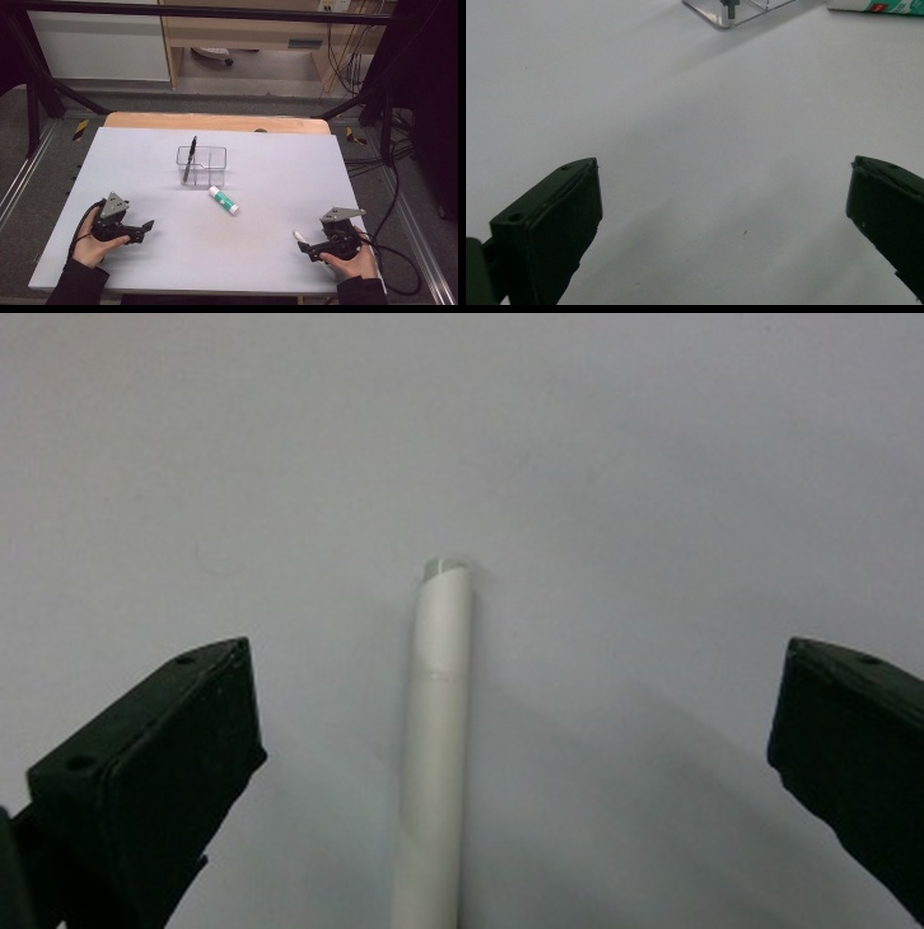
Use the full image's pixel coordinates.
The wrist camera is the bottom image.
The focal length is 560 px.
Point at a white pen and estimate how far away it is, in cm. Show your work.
Location: (437, 737)
Endpoints: (404, 743), (466, 747)
Apparent span = √((466 − 404)² + (747 − 743)²) = 62 px
Physical span ≈ 1.3 cm
Depth = focal length × physical span / apparent span = 560 × 1.3 / 62 = 11.7 cm
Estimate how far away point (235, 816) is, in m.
0.12
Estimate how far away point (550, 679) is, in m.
0.13
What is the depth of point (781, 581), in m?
0.13
